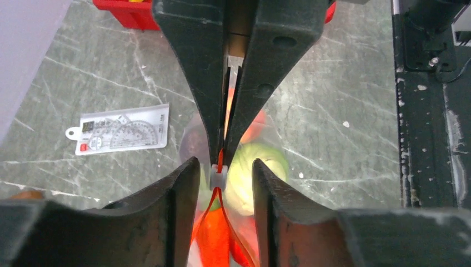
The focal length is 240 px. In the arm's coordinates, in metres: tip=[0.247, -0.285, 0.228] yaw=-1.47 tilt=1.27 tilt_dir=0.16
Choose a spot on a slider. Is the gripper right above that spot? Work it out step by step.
Slider: pixel (220, 177)
Spot straight below the gripper: (225, 163)
Gap right in the image: about -0.001 m
Gap up in the image: about -0.010 m
Image right, in the arm's axes = (cos(yaw), sin(yaw)) = (cos(-1.47), sin(-1.47)) = (0.101, -0.995)
Image up, in the arm's axes = (-sin(yaw), cos(yaw)) = (0.995, 0.101)
Move = gap right * image right + gap up * image up = -0.001 * (0.101, -0.995) + (-0.010) * (0.995, 0.101) = (-0.010, 0.000) m
Goal = tip + move = (0.247, -0.285) + (-0.010, 0.000) = (0.237, -0.285) m
Distance to move = sqrt((-0.010)^2 + 0.000^2) = 0.010 m
Lined up (within 0.02 m)? 0.010 < 0.02, so yes
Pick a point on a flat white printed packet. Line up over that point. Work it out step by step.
Flat white printed packet: pixel (119, 129)
Spot straight below the gripper: (225, 163)
Gap right in the image: about -0.247 m
Gap up in the image: about 0.123 m
Image right, in the arm's axes = (cos(yaw), sin(yaw)) = (cos(-1.47), sin(-1.47)) = (0.101, -0.995)
Image up, in the arm's axes = (-sin(yaw), cos(yaw)) = (0.995, 0.101)
Move = gap right * image right + gap up * image up = -0.247 * (0.101, -0.995) + 0.123 * (0.995, 0.101) = (0.097, 0.258) m
Goal = tip + move = (0.247, -0.285) + (0.097, 0.258) = (0.344, -0.027) m
Distance to move = sqrt(0.097^2 + 0.258^2) = 0.276 m
Lined up already (within 0.02 m)? 0.276 >= 0.02, so no
